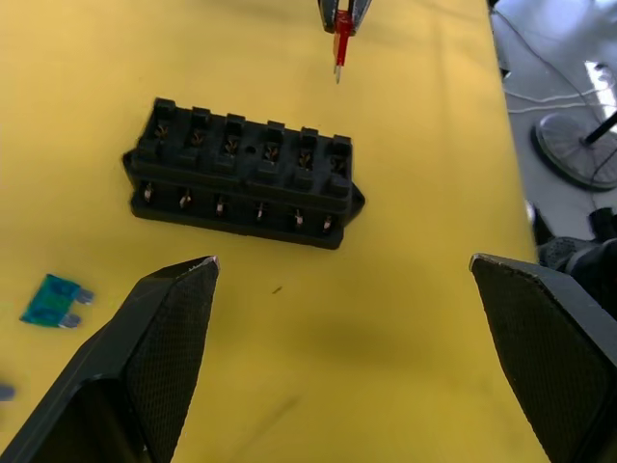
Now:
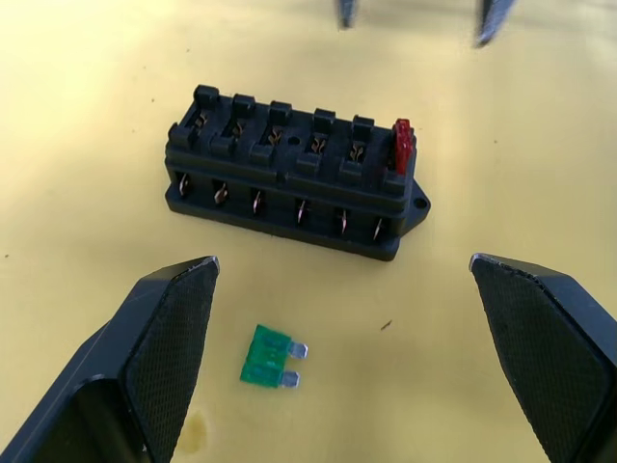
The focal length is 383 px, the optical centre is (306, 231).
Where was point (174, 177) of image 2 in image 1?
[138, 185]
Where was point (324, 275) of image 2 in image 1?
[280, 265]
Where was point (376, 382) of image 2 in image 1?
[330, 349]
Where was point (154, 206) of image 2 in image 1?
[117, 211]
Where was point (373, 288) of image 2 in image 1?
[322, 273]
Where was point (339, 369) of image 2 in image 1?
[299, 342]
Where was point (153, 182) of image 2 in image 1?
[113, 188]
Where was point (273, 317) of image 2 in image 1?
[239, 304]
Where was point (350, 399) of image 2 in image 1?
[310, 364]
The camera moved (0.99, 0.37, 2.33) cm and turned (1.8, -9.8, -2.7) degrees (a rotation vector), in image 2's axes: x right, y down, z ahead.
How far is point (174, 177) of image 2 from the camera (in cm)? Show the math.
Match in image 1: (138, 185)
Lens distortion: small
Corrected for the turn = (138, 185) rotated by (-1.8, 9.8, 2.7) degrees = (214, 194)
Disparity in x = 214 - 174 = 40 px
Pixels from centre = 214 - 306 = -92 px
Depth = (focal length · move right - pixels from centre · move ahead) / disparity = (383 · 0.99 - (-92) · 2.33) / 40 = (379.17 - (-214.36)) / 40 = 593.53 / 40 = 14.8 cm
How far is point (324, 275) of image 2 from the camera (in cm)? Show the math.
Match in image 1: (280, 265)
Lens distortion: small
Corrected for the turn = (280, 265) rotated by (-1.8, 9.8, 2.7) degrees = (344, 278)
Disparity in x = 344 - 324 = 20 px
Pixels from centre = 344 - 306 = 38 px
Depth = (focal length · move right - pixels from centre · move ahead) / disparity = (383 · 0.99 - 38 · 2.33) / 20 = (379.17 - 88.54) / 20 = 290.63 / 20 = 14.5 cm
